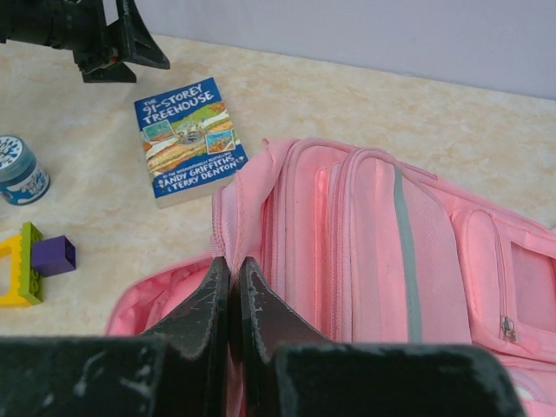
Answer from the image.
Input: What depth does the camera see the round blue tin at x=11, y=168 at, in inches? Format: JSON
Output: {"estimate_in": 17.0}
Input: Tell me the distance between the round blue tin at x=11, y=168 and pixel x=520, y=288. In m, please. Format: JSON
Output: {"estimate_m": 0.570}
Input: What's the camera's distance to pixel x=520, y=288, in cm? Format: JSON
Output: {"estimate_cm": 36.7}
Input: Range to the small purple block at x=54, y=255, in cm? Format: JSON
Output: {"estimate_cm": 40.5}
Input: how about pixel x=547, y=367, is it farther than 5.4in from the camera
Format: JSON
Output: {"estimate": true}
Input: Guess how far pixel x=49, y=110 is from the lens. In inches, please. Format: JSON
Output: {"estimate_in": 22.9}
